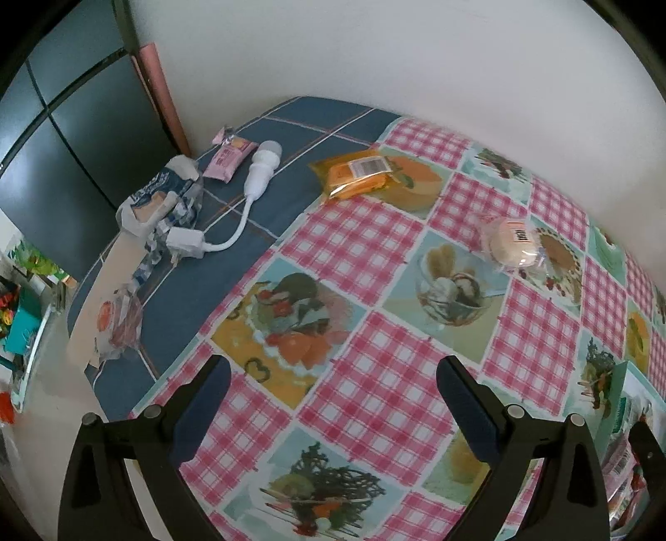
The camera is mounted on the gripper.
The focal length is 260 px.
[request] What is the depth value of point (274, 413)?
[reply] 7.8 in
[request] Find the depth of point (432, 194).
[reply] 11.8 in
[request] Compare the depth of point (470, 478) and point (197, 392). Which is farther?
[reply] Point (470, 478)
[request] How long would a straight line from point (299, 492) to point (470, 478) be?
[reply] 5.9 in
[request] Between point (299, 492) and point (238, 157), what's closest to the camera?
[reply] Point (299, 492)
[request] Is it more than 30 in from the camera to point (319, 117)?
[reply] No
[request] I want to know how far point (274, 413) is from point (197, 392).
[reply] 5.6 in
